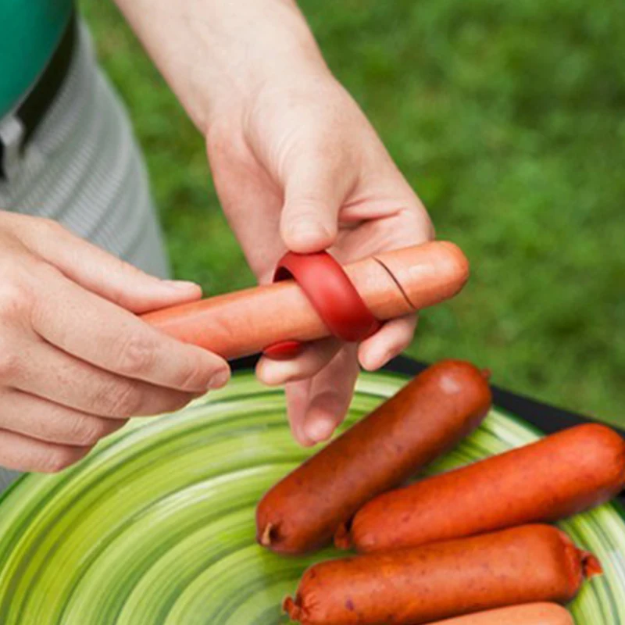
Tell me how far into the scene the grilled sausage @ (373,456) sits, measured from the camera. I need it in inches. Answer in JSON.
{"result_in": 28.6}
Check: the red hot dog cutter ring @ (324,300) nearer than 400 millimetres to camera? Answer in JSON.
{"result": false}
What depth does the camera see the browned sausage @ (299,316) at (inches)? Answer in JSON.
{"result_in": 25.5}
